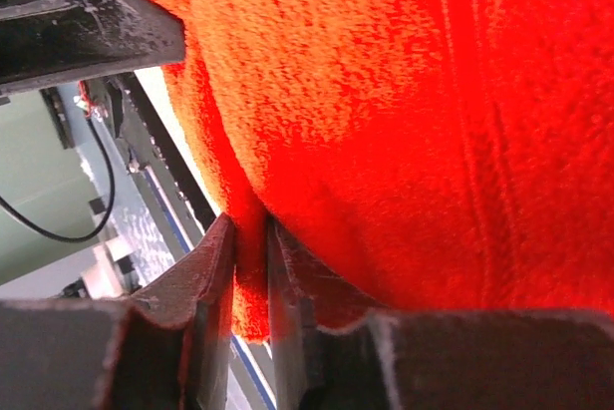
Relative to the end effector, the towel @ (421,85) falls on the right.
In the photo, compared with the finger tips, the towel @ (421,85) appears higher.
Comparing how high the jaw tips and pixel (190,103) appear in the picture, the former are lower.
